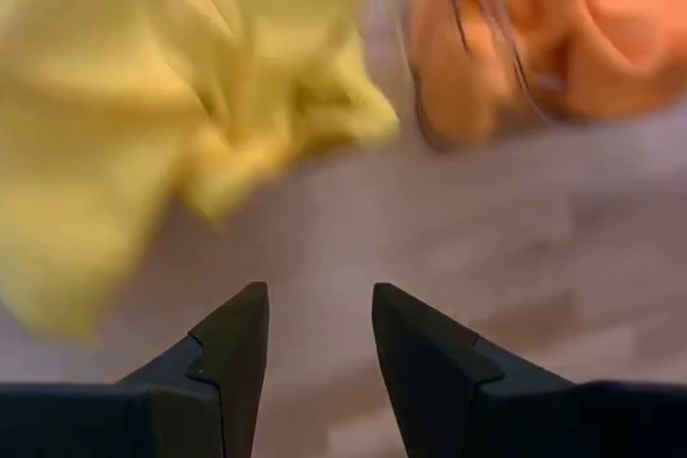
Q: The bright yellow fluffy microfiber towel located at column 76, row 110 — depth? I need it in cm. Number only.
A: 15
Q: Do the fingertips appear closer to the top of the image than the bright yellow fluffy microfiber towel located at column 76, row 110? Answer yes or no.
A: No
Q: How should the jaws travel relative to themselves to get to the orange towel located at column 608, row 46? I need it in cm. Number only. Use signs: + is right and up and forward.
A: (18, 8, 17)
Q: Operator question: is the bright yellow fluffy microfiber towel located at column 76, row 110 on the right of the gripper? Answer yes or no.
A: No
